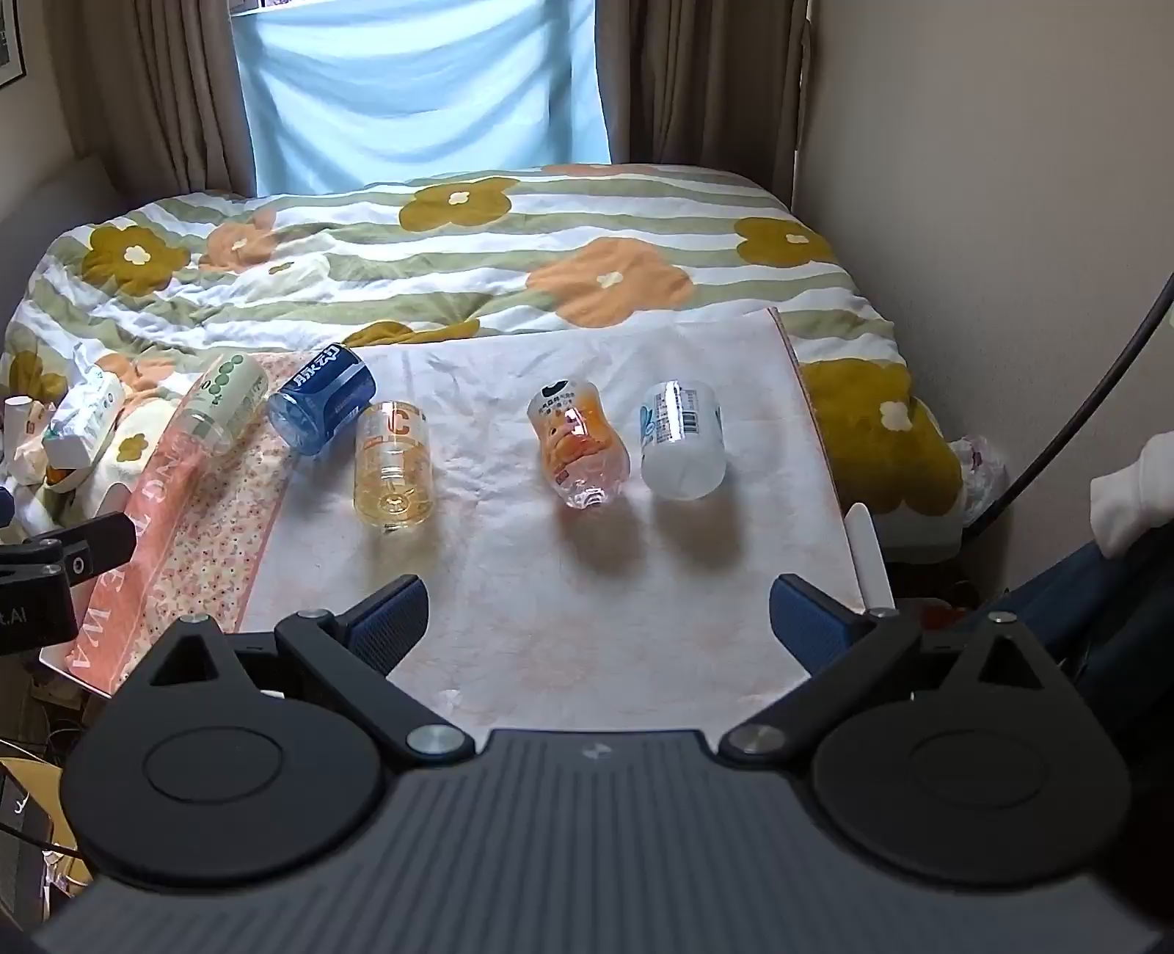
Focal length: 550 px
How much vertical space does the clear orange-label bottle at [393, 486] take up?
5.7 centimetres

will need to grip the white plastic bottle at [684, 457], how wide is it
5.7 centimetres

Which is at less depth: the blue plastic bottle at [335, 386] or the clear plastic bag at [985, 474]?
the blue plastic bottle

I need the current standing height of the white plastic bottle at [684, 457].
5.7 centimetres

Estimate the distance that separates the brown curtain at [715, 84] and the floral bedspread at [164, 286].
149.5 centimetres

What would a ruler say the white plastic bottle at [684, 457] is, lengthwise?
8.7 centimetres

